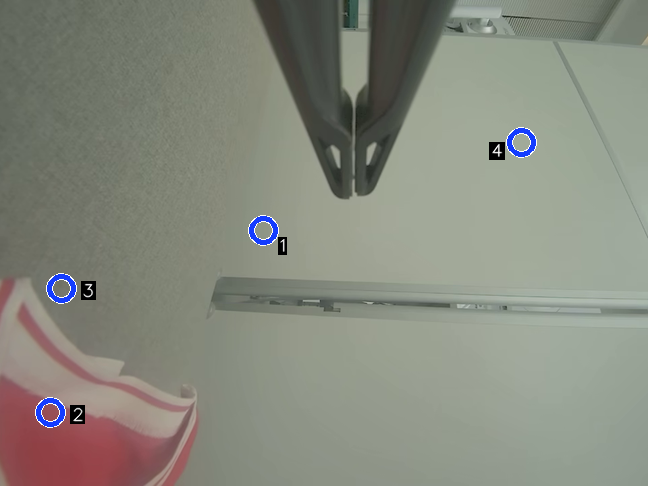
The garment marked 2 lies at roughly 15.0 cm from the camera.
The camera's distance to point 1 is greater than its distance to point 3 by 62.3 cm.
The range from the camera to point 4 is 92.0 cm.
